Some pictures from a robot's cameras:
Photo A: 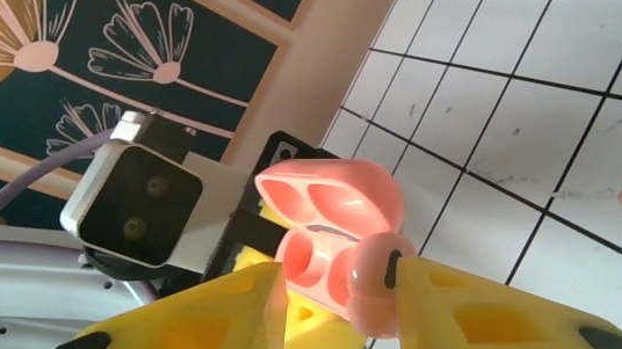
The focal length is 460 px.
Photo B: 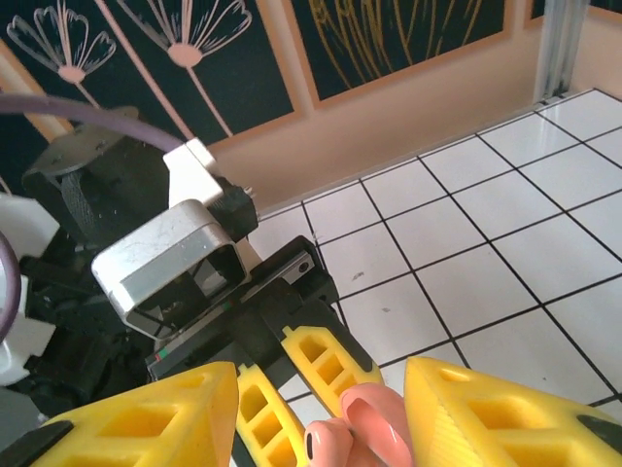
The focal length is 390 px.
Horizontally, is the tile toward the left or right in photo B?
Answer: Right
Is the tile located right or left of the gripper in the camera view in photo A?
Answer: Right
